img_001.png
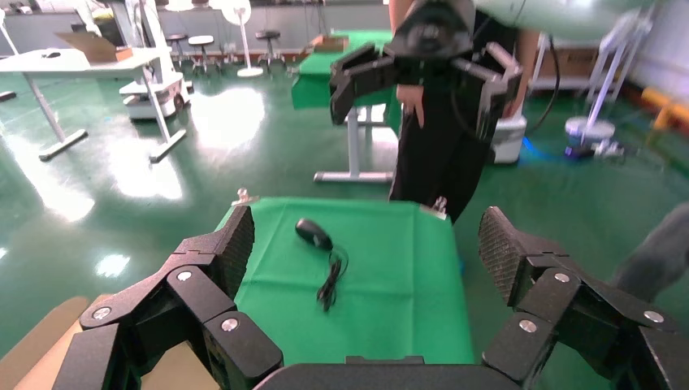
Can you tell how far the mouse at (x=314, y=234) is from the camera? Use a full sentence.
Relative to the camera, the mouse at (x=314, y=234) sits at a depth of 2.6 ft.

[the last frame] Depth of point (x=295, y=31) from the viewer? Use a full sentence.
Along the camera's viewing axis, point (x=295, y=31) is 15.1 ft out.

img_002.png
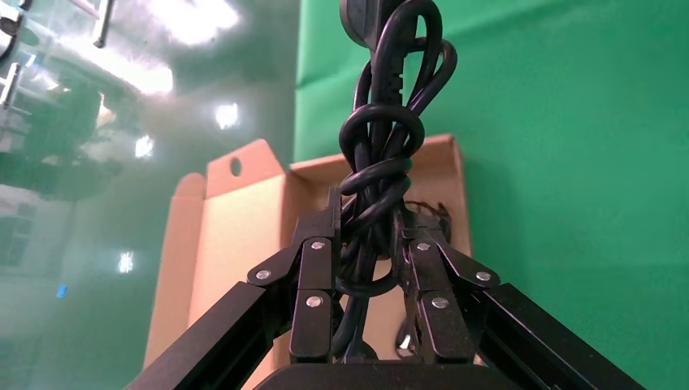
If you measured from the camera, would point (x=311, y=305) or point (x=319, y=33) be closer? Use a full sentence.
Of point (x=319, y=33) and point (x=311, y=305), the one nearer the lens is point (x=311, y=305).

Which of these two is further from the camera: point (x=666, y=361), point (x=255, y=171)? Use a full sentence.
Of the pair point (x=666, y=361) and point (x=255, y=171), the one farther out is point (x=255, y=171).

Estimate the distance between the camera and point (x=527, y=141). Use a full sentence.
From where the picture was taken, point (x=527, y=141) is about 1.1 ft away.

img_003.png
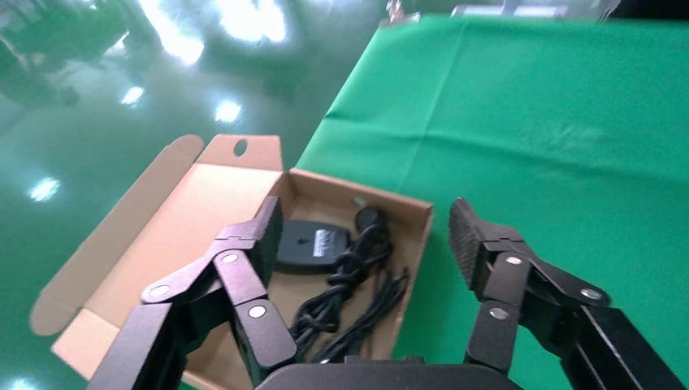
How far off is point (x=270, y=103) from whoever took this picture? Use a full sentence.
As far as I can tell, point (x=270, y=103) is 1.9 ft from the camera.

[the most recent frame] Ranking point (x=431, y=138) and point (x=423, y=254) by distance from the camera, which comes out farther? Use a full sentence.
Checking point (x=431, y=138) against point (x=423, y=254), the farther from the camera turns out to be point (x=431, y=138).

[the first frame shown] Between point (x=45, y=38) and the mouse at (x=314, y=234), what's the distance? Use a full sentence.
Measured in 3D, the distance from point (x=45, y=38) to the mouse at (x=314, y=234) is 20.4 ft.

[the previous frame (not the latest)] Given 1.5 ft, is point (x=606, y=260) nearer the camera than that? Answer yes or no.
yes

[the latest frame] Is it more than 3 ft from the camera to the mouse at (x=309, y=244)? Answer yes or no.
no

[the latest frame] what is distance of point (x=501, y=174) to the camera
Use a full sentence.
Along the camera's viewing axis, point (x=501, y=174) is 1.4 ft out.

